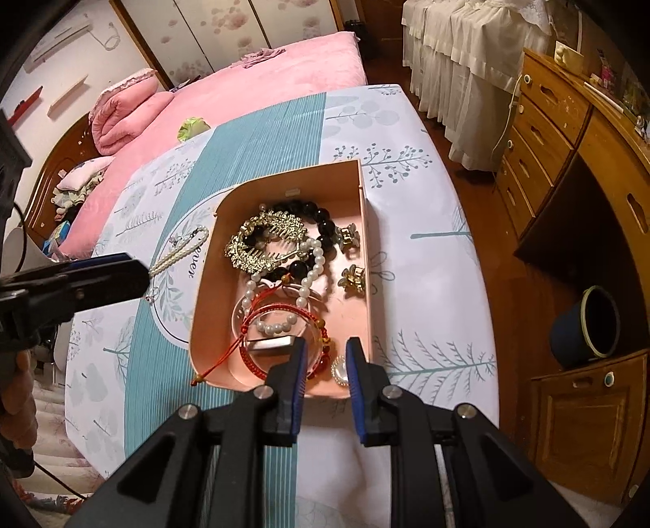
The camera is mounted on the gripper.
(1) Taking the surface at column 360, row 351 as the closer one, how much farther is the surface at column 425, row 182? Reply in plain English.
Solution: Approximately 117 mm.
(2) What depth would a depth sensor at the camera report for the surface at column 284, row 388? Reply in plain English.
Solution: I'd estimate 85 mm.
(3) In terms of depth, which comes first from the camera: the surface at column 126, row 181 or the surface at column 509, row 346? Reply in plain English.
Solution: That would be the surface at column 509, row 346.
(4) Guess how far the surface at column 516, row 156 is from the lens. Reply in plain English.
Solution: Close to 629 mm.
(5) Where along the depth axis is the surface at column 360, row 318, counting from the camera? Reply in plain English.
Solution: Estimated at 183 mm.
